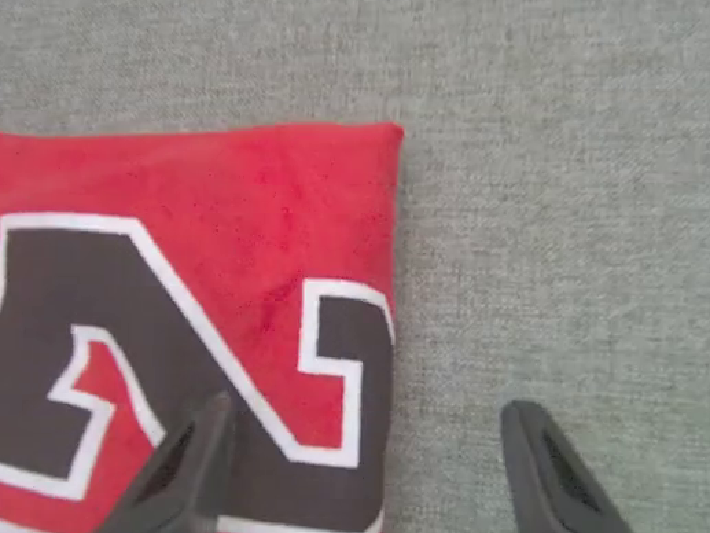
Question: Can you measure point (195, 495) to point (414, 55)?
a. 19 centimeters
b. 10 centimeters
c. 5 centimeters
Answer: b.

Question: Camera distance of point (157, 511)?
a. 22 centimeters
b. 8 centimeters
c. 13 centimeters
Answer: b.

Question: depth of point (414, 55)
a. 52 centimeters
b. 27 centimeters
c. 14 centimeters
d. 7 centimeters
Answer: c.

Question: What's the distance from my viewpoint to point (40, 168)?
a. 25 centimeters
b. 16 centimeters
c. 10 centimeters
d. 6 centimeters
Answer: b.

Question: What is the depth value of point (585, 423)?
a. 11 centimeters
b. 4 centimeters
c. 2 centimeters
d. 6 centimeters
Answer: a.

Question: Point (401, 48) or point (195, 495): which one is farther away from the camera?
a. point (195, 495)
b. point (401, 48)
Answer: b.

Question: So is point (588, 194) further from the camera than 22 centimeters, would you say?
a. No
b. Yes
Answer: a.

